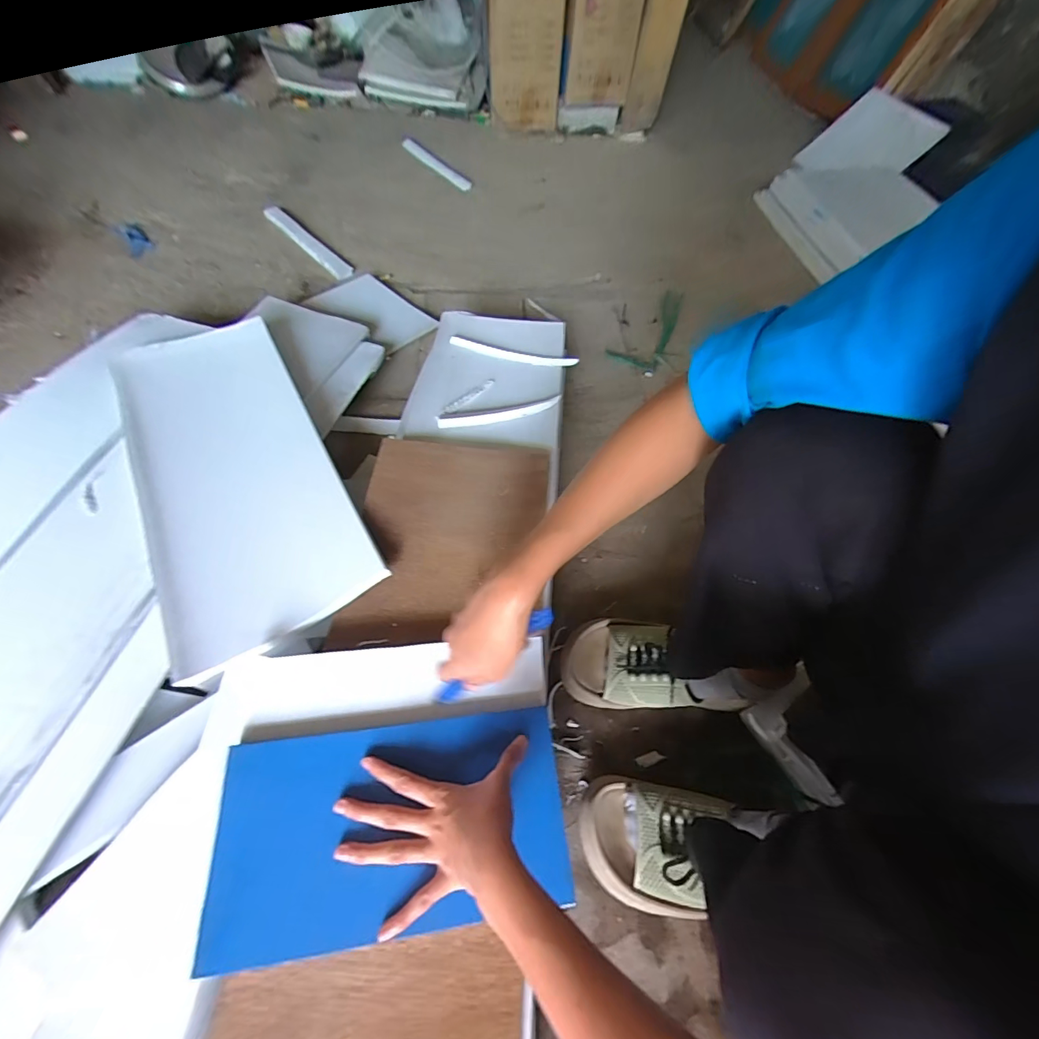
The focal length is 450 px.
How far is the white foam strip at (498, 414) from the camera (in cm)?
65.7
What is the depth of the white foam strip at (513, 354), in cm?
72.8
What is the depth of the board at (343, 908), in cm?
37.7
